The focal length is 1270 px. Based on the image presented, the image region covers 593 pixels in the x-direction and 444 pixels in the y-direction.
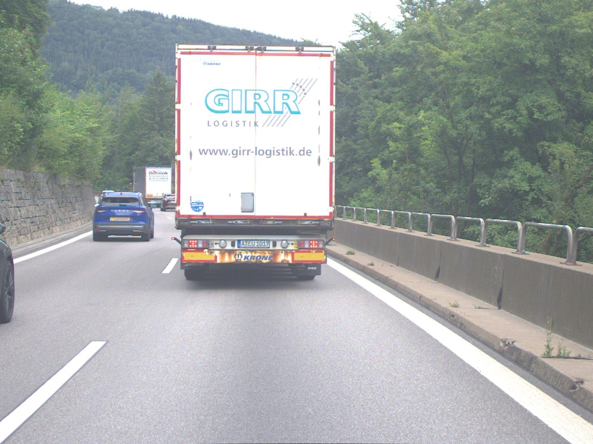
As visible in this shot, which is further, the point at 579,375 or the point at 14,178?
the point at 14,178

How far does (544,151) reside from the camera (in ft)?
140

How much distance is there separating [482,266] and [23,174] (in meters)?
23.5

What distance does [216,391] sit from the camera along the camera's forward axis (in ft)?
32.7

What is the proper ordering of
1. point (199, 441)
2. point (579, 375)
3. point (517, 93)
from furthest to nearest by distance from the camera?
point (517, 93) > point (579, 375) > point (199, 441)

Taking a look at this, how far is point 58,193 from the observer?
4666 cm

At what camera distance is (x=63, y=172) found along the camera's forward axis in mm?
50740

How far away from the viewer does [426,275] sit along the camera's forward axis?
2324 cm

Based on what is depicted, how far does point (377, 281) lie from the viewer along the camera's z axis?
23569 mm

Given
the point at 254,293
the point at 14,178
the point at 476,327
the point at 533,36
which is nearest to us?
the point at 476,327

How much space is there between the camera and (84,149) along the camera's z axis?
59411 millimetres

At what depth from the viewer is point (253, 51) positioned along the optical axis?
768 inches

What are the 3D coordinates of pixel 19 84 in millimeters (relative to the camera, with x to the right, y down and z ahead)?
(-8956, -4429, 41019)

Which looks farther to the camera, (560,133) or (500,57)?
(500,57)

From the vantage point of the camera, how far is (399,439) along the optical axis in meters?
8.19

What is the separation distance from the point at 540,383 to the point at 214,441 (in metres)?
3.47

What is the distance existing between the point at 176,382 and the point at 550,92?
29.7 m

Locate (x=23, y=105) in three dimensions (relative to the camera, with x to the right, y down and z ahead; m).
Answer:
(-8.44, -3.60, 39.32)

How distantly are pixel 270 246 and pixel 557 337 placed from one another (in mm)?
7408

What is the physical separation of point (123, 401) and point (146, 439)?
159cm

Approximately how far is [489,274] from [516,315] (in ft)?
6.45

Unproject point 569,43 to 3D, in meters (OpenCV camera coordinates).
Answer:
(8.30, -5.42, 38.61)
